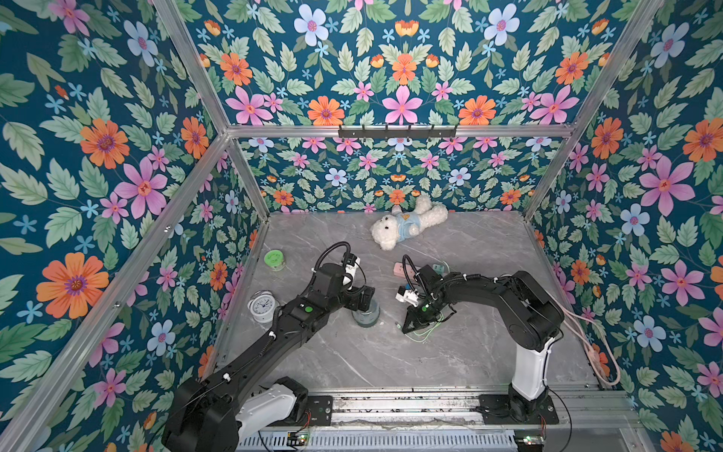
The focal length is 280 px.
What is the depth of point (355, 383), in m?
0.80
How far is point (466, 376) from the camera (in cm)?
81.1
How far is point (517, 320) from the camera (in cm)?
51.2
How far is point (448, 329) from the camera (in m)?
0.90
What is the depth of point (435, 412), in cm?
75.8
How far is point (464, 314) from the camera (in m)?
0.93
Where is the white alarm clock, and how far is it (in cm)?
(262, 304), 92.3 cm
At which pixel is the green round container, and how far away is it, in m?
(273, 260), 1.019 m
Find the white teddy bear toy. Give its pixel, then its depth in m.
(387, 230), 1.060 m
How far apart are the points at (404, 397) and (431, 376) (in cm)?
9.8
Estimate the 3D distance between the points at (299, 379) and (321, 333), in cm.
14.4
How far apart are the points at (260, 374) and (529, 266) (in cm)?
98.5
